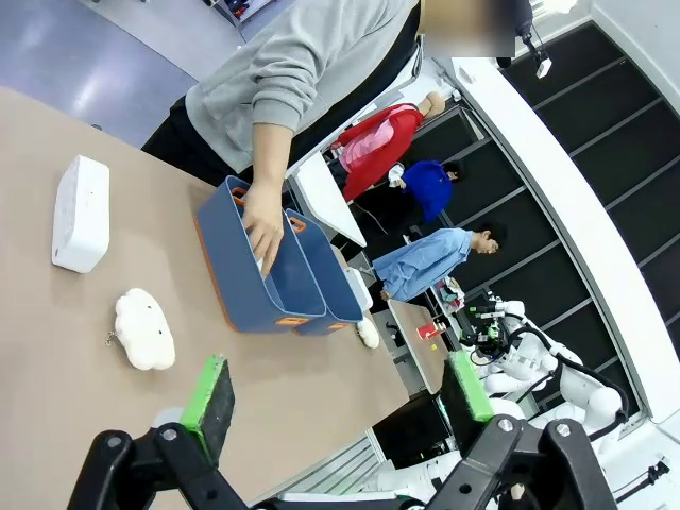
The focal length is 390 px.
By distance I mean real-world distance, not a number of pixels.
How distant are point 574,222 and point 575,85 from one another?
1.59m

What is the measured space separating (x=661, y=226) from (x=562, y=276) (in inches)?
47.12

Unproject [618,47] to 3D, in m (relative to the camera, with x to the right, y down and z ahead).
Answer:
(3.224, -2.465, 3.101)

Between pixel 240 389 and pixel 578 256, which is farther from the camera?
pixel 578 256

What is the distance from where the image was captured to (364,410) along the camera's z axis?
0.85 m

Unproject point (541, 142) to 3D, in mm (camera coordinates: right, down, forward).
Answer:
(2099, -1227, 3512)

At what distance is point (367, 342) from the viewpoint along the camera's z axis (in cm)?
108.6

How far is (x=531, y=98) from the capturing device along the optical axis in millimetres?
3613

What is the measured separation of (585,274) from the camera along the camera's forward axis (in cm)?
323.7

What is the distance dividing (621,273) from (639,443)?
5.254 feet

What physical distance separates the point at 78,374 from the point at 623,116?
4582 mm

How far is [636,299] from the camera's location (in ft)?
9.33

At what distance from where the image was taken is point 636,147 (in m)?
3.00

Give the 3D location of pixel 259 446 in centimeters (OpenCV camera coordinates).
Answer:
(-11.5, 26.8, 50.5)

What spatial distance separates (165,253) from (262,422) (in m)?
0.30

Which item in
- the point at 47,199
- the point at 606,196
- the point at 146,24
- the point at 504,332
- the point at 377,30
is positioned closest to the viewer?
the point at 47,199

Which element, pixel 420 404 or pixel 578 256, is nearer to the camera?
pixel 420 404

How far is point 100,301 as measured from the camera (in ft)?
1.30

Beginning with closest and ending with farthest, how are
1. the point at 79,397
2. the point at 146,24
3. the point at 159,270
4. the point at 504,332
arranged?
the point at 79,397 → the point at 159,270 → the point at 504,332 → the point at 146,24

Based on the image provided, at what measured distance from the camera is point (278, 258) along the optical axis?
2.637ft

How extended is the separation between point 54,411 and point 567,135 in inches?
170.86

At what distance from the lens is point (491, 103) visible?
3.81 m

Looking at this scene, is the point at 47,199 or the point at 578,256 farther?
the point at 578,256
